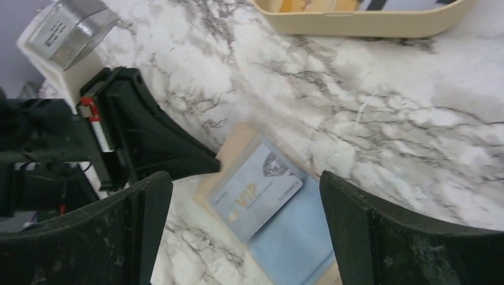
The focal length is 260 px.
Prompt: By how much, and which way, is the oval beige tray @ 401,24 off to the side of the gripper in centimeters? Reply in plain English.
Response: Should be 12.0 centimeters to the right.

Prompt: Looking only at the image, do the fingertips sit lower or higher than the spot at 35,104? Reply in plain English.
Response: In the image, the fingertips appear lower than the spot at 35,104.

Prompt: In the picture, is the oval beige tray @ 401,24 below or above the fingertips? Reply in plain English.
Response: In the picture, the oval beige tray @ 401,24 is above the fingertips.

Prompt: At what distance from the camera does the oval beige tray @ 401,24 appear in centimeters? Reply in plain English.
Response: Depth: 19.8 centimeters.

